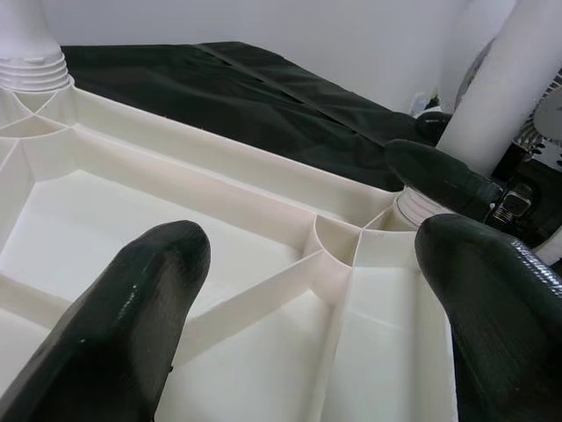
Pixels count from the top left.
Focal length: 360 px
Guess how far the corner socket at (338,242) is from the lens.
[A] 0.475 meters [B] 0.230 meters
[B] 0.230 meters
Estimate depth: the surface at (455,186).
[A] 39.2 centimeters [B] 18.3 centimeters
[B] 18.3 centimeters
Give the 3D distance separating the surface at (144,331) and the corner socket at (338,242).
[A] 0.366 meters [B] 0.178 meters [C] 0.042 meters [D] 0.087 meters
[B] 0.178 meters
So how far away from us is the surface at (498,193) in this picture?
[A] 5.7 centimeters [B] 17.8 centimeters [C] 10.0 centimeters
[B] 17.8 centimeters
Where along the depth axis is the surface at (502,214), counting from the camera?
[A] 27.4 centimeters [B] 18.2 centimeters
[B] 18.2 centimeters
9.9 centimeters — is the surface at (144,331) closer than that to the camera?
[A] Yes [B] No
[A] Yes
